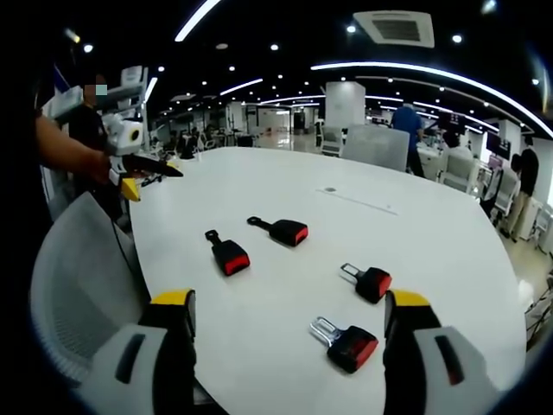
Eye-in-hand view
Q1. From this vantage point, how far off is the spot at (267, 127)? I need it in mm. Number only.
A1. 6089

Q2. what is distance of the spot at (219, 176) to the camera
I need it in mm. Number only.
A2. 810

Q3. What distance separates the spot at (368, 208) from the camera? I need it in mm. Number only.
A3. 487

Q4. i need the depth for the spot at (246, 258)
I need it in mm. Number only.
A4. 297

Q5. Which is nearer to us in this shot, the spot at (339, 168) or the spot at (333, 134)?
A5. spot at (339, 168)

